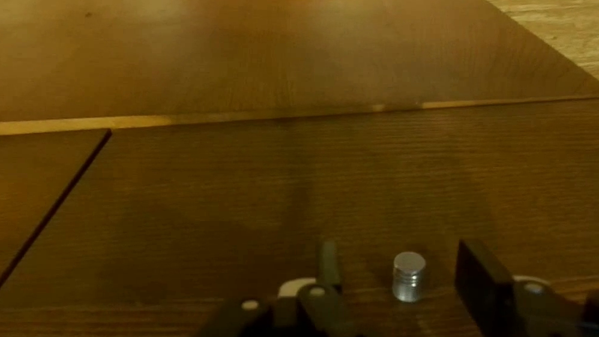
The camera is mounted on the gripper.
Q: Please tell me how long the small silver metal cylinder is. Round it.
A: 2 cm
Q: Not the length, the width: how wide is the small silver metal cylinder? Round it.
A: 1 cm
